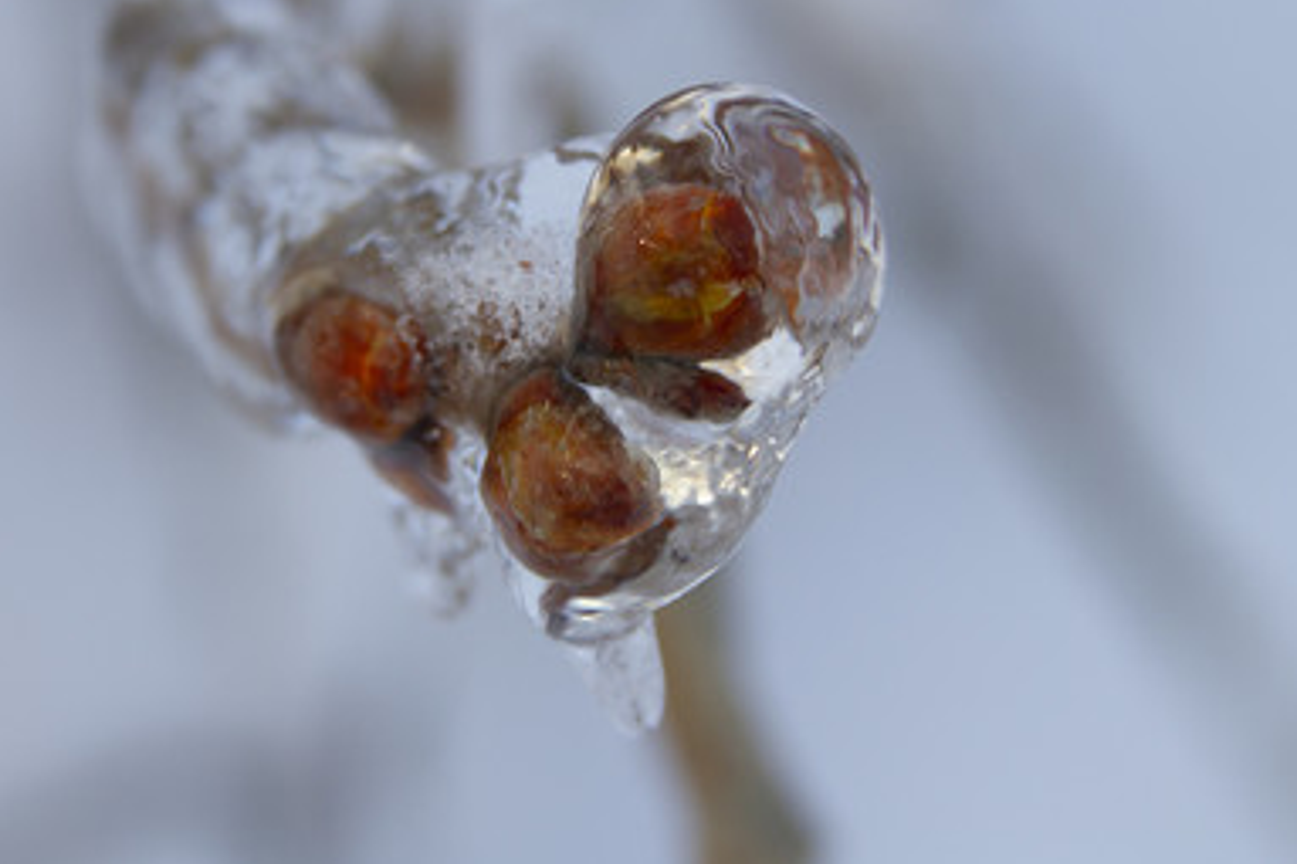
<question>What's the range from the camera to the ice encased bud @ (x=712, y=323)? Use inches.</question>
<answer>2.2</answer>
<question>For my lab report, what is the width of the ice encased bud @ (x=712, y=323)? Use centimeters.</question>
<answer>0.6</answer>
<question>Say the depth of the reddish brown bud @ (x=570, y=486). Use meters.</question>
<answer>0.057</answer>
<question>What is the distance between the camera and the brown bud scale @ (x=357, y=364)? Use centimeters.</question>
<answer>6.1</answer>
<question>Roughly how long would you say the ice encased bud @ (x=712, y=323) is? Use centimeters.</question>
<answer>1.3</answer>
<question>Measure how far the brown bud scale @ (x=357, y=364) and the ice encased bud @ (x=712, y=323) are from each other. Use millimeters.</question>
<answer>10</answer>
